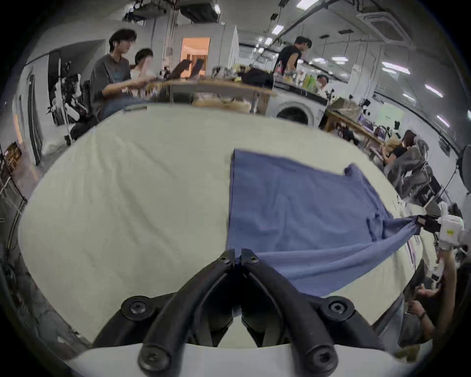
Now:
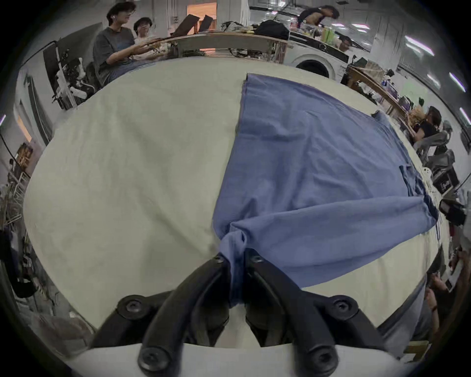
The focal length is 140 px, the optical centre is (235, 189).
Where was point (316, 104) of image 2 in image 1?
[293, 182]
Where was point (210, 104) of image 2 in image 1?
[205, 193]
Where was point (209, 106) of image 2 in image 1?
[204, 196]
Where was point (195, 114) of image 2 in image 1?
[194, 206]
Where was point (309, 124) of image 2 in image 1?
[284, 209]
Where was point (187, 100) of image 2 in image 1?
[184, 185]
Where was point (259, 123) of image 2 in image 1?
[245, 218]
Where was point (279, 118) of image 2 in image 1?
[260, 209]
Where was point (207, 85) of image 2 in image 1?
[200, 163]
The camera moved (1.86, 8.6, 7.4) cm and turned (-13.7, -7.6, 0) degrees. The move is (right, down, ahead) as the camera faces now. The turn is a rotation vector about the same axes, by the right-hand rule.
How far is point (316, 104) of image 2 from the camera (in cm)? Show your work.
Match in image 1: (293, 182)
Lens distortion: too large to triangulate
Depth by eye: about 23.2 cm
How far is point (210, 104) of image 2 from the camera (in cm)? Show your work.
Match in image 1: (205, 193)
Lens distortion: too large to triangulate
Depth by eye: about 21.0 cm
